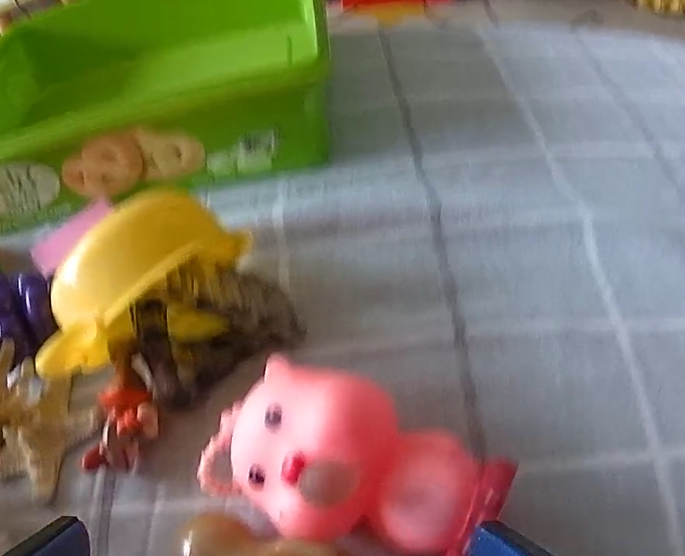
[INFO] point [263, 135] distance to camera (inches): 11.0
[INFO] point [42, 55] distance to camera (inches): 16.2
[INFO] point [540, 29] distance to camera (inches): 15.4
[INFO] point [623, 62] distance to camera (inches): 14.2
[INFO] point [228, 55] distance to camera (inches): 15.8
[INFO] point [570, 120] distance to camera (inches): 12.4
